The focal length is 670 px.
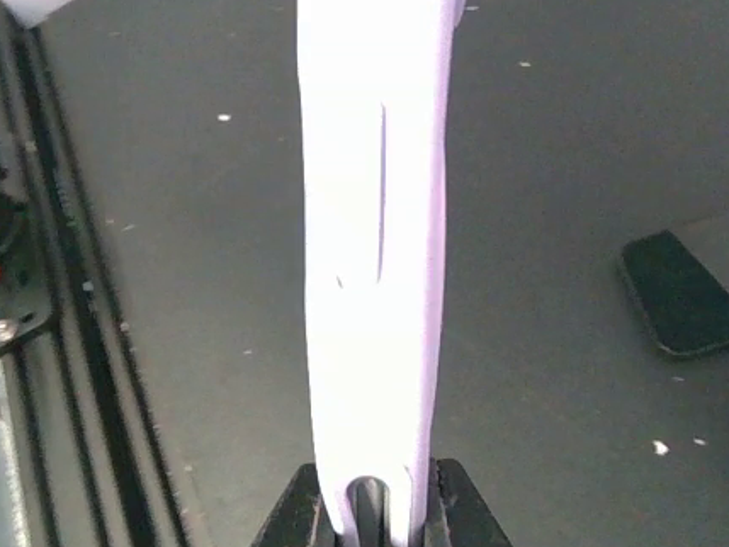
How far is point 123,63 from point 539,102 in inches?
13.86

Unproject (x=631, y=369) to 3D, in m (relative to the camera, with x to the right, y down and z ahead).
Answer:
(0.136, 0.049, 0.341)

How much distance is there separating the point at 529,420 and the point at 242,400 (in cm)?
16.2

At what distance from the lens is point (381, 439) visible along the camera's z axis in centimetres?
7.1

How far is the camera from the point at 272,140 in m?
0.477

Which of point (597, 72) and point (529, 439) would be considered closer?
point (529, 439)

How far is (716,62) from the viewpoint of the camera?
41.4 centimetres

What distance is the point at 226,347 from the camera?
1.334 feet

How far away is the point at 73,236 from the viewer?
1.584 feet

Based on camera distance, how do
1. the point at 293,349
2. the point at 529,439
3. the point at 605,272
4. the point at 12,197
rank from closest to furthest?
1. the point at 529,439
2. the point at 605,272
3. the point at 293,349
4. the point at 12,197

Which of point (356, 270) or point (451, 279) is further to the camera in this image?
point (451, 279)

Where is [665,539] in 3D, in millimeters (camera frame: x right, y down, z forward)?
(137, 121, 302)

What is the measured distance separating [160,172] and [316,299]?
1.492 feet

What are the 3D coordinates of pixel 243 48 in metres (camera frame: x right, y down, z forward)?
(-0.097, -0.181, 0.532)

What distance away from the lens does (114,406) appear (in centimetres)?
41.1

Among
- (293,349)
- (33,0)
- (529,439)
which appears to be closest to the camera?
(529,439)

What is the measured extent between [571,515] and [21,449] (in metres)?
0.322

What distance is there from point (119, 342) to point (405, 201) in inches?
15.95

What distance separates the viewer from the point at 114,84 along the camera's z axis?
553 millimetres

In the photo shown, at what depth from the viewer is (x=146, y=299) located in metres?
0.439

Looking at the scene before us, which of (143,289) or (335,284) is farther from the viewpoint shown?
(143,289)

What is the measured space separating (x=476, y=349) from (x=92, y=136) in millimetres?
358

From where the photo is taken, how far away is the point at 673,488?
0.311 m
